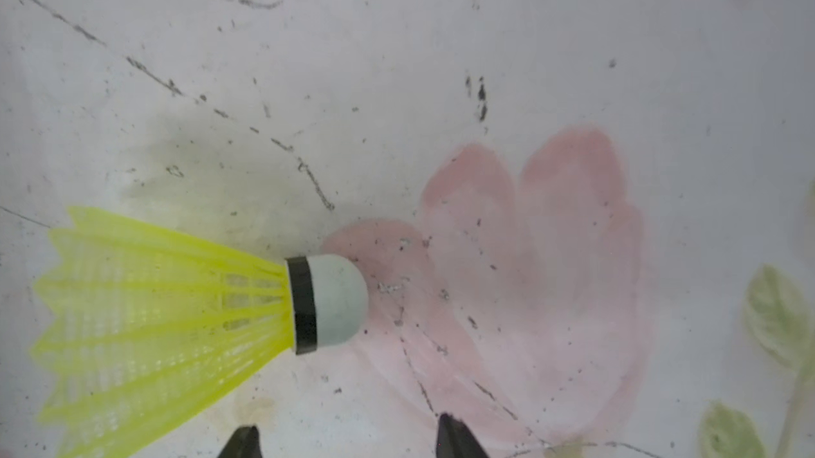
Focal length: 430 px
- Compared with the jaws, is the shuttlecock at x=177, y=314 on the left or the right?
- Left
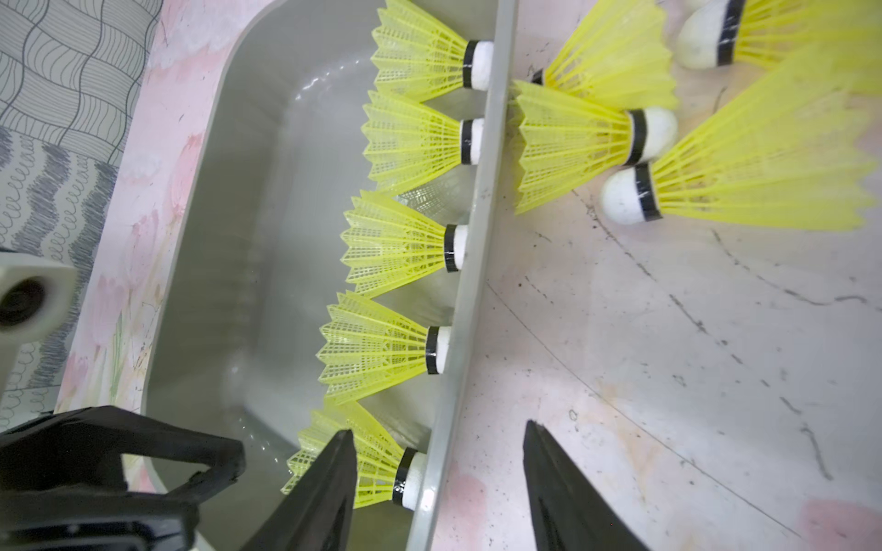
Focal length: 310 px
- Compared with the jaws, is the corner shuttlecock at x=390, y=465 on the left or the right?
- Left
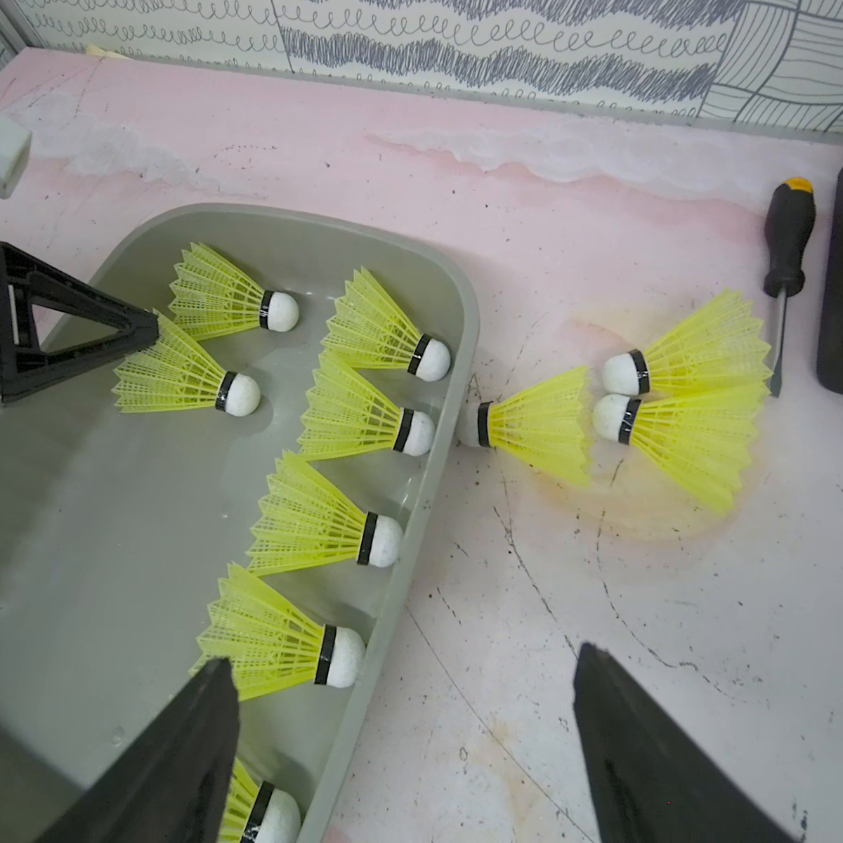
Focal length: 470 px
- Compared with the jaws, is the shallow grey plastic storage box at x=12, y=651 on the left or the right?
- Left
